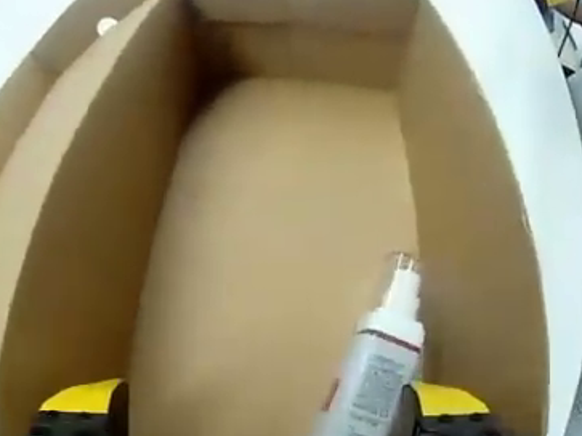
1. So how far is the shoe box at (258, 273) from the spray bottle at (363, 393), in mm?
80mm.
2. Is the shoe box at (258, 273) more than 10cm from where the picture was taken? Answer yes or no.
Yes.
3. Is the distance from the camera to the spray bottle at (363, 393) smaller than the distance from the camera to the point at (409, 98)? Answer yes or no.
Yes.
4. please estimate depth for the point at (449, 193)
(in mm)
149mm.
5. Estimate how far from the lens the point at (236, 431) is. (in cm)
13.1cm.
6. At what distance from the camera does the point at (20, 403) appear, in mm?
65mm.
